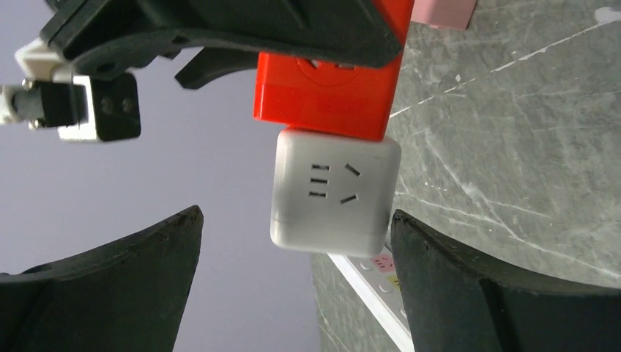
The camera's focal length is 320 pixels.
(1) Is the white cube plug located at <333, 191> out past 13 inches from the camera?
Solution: No.
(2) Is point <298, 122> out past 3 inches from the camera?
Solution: Yes.
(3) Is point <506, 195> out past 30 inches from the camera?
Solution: No.
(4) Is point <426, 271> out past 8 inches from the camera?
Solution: No.
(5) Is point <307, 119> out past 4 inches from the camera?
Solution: Yes.
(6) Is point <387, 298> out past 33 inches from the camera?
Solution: No.
